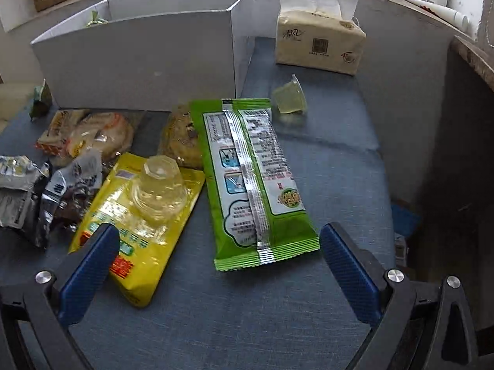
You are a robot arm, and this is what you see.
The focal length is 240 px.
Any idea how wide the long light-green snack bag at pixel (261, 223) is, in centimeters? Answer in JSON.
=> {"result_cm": 6.6}
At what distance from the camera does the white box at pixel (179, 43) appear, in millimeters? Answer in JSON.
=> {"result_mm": 211}
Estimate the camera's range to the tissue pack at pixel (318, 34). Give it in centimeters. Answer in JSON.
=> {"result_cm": 29.3}
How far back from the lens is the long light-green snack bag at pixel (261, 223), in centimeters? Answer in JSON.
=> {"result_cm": 15.9}
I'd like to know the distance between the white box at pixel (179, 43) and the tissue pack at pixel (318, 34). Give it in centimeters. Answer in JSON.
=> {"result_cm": 21.0}
